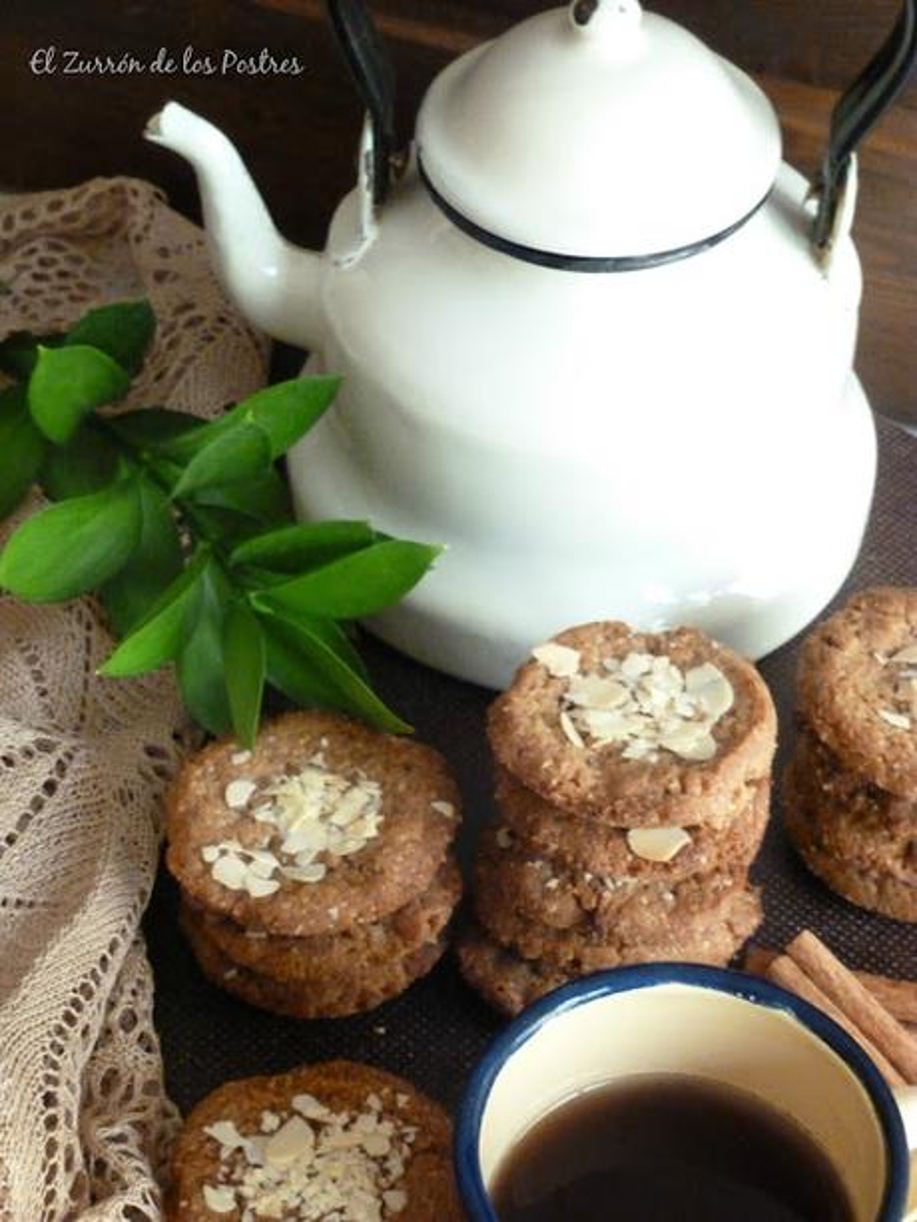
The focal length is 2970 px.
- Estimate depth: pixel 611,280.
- Maybe 67.0 cm.
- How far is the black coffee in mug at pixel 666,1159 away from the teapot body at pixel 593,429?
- roughly 16.9 cm
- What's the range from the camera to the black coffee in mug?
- 60.3 cm or so.
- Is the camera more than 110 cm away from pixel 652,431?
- No
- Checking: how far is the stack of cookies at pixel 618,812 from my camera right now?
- Its depth is about 62.6 cm.
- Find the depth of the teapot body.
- 67.6 cm from the camera.
